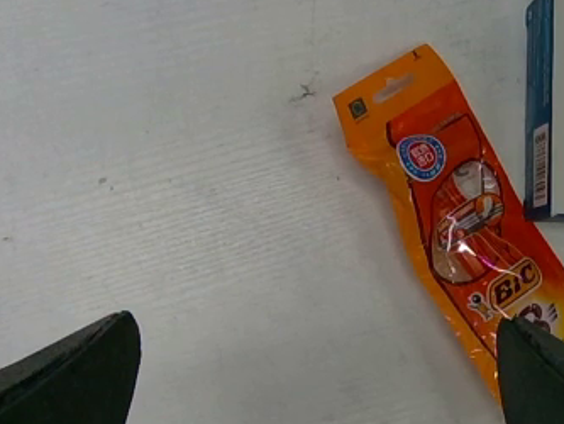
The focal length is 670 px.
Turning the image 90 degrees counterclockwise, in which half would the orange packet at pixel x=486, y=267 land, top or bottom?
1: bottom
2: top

2

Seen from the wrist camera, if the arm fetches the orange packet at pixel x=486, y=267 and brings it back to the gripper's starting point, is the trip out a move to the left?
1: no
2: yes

1

